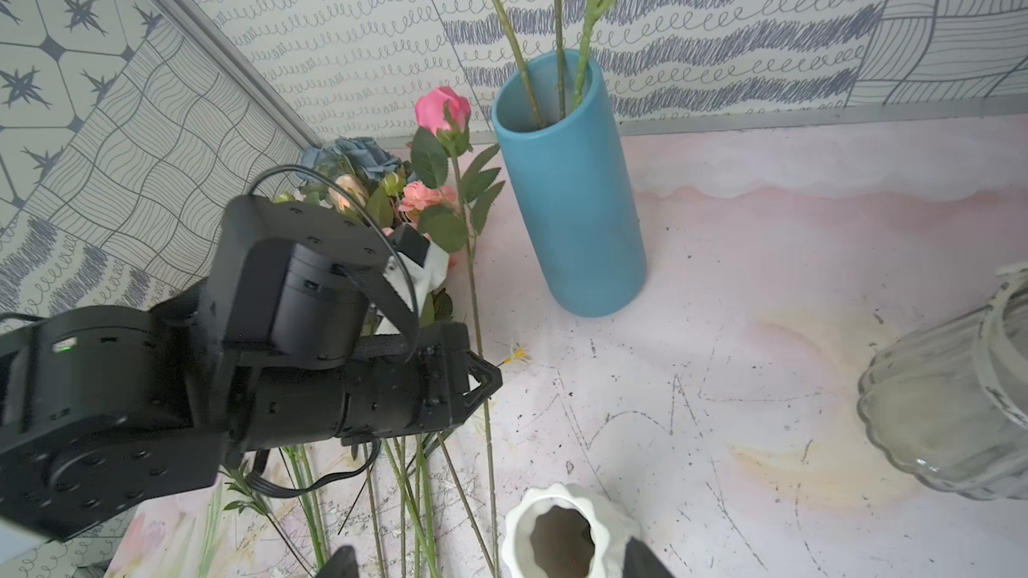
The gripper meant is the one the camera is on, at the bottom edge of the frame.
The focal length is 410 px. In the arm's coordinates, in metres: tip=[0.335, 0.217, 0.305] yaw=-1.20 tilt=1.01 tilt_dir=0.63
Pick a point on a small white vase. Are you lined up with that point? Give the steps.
Small white vase: at (565, 570)
Where the gripper would land if lowered straight down: (584, 568)
Gap right in the picture ~ -0.009 m
Gap up in the picture ~ -0.001 m
Picture right, in the arm's axes = (cos(yaw), sin(yaw)) = (cos(-1.20), sin(-1.20)) = (0.362, -0.932)
Picture up, in the arm's axes = (-sin(yaw), cos(yaw)) = (0.932, 0.362)
Move = gap right * picture right + gap up * picture up = -0.009 * (0.362, -0.932) + (-0.001) * (0.932, 0.362) = (-0.004, 0.008) m
Goal = tip + move = (0.335, 0.217) + (-0.004, 0.008) = (0.331, 0.225) m
Distance to move = sqrt((-0.004)**2 + 0.008**2) = 0.009 m
Lined up (within 0.02 m)? 0.009 < 0.02, so yes
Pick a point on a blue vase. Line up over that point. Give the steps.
Blue vase: at (565, 161)
Where the gripper would land if lowered straight down: (584, 568)
Gap right in the picture ~ 0.018 m, ignoring height (the point only appears left of the landing spot because of the viewpoint)
Gap up in the picture ~ 0.209 m
Picture right, in the arm's axes = (cos(yaw), sin(yaw)) = (cos(-1.20), sin(-1.20)) = (0.362, -0.932)
Picture up, in the arm's axes = (-sin(yaw), cos(yaw)) = (0.932, 0.362)
Move = gap right * picture right + gap up * picture up = 0.018 * (0.362, -0.932) + 0.209 * (0.932, 0.362) = (0.201, 0.059) m
Goal = tip + move = (0.335, 0.217) + (0.201, 0.059) = (0.536, 0.276) m
Distance to move = sqrt(0.201**2 + 0.059**2) = 0.209 m
Lined up before the move (within 0.02 m)? 0.209 >= 0.02, so no
